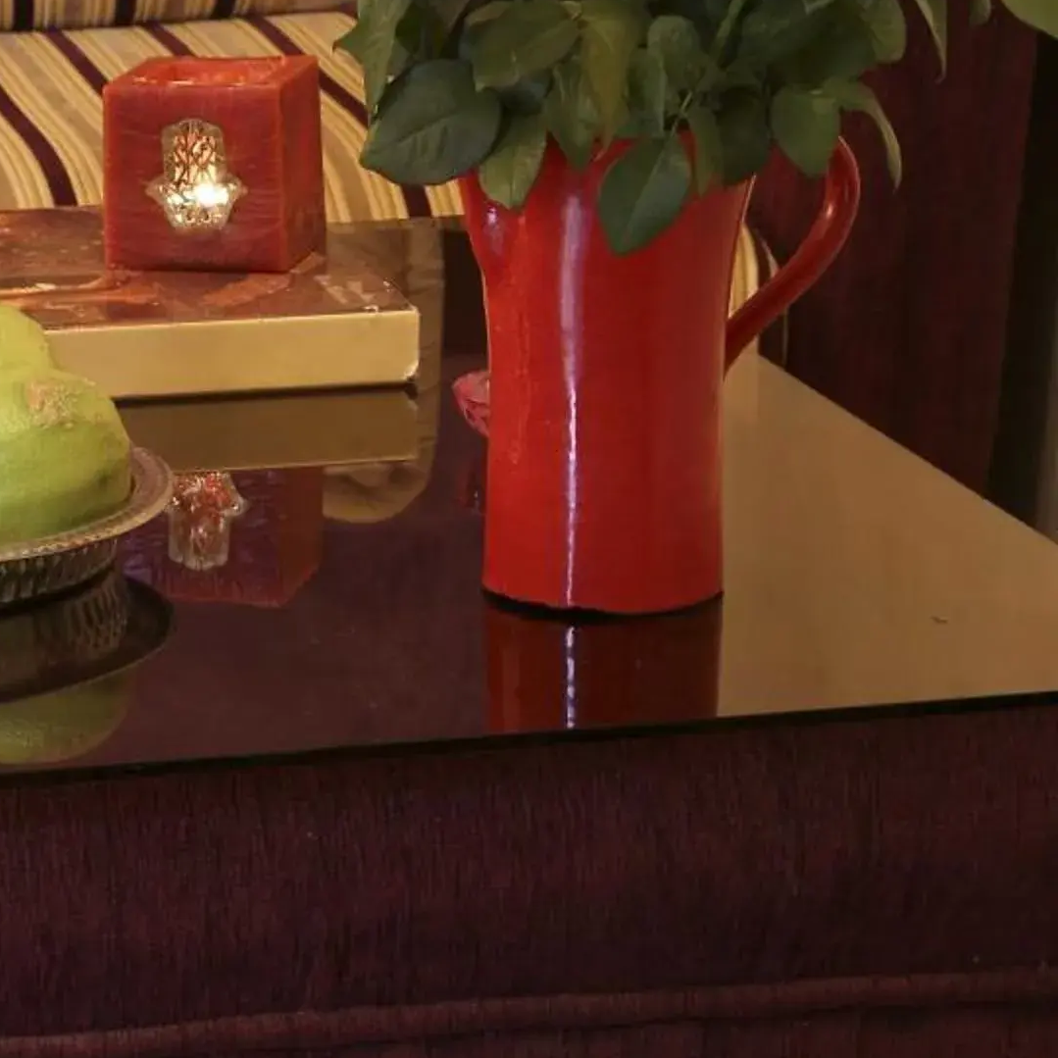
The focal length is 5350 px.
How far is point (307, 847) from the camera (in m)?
2.143
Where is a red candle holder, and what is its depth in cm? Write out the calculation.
Pixel: (215, 166)
Edge pixels: (106, 239), (321, 92)
Apparent size = √((321 − 106)² + (239 − 92)²) = 260 px
Physical size ≈ 13.0 cm
Distance from the camera = focal length × physical size ÷ apparent size = 5350 × 13.0 ÷ 260 = 267.5 cm
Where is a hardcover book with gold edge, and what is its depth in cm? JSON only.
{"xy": [75, 301], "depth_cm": 262.5}
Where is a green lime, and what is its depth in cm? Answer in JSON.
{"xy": [13, 463], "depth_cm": 222.3}
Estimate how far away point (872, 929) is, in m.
2.185
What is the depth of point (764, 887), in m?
2.165
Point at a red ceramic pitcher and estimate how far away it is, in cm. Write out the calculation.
Pixel: (618, 386)
Edge pixels: (565, 610), (688, 204)
Apparent size = √((688 − 565)² + (610 − 204)²) = 424 px
Physical size ≈ 17.8 cm
Distance from the camera = focal length × physical size ÷ apparent size = 5350 × 17.8 ÷ 424 = 224.6 cm
